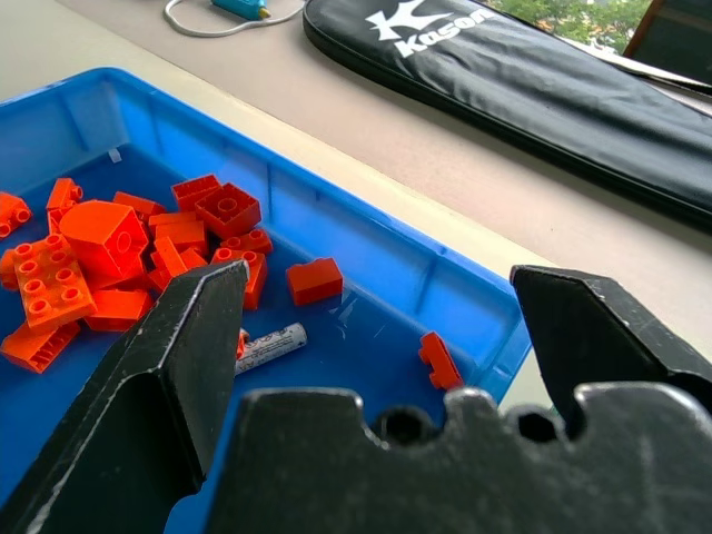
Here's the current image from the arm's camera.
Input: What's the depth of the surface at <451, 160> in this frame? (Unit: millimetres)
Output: 364 mm
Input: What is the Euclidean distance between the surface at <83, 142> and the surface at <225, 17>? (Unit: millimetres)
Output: 275 mm
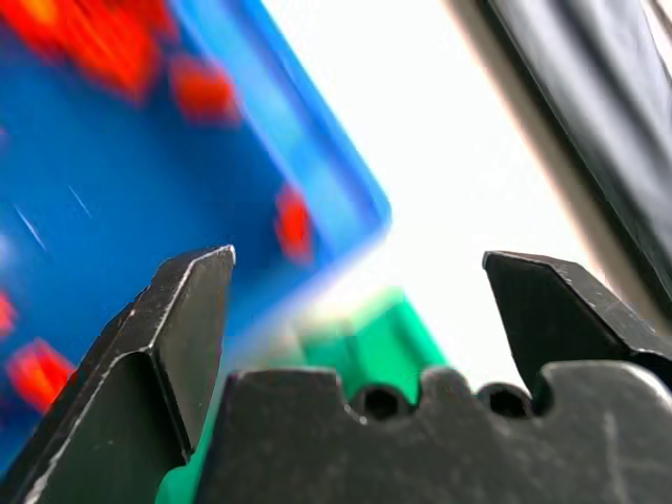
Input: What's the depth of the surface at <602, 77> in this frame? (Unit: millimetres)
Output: 323 mm
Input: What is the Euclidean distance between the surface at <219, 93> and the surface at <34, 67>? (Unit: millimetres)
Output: 88 mm
